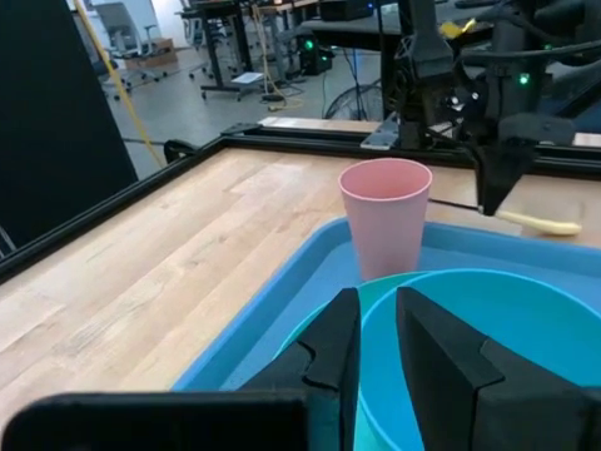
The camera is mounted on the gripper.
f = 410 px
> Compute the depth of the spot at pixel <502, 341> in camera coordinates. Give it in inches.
Roughly 10.4 in.
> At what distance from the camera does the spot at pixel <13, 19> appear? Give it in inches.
Approximately 78.5 in.
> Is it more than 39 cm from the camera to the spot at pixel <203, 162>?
Yes
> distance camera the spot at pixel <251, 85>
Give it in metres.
4.802 m, roughly.
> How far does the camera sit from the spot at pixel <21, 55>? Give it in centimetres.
Looks like 203.6 cm.
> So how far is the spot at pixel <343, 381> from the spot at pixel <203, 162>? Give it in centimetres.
It's about 71.7 cm.
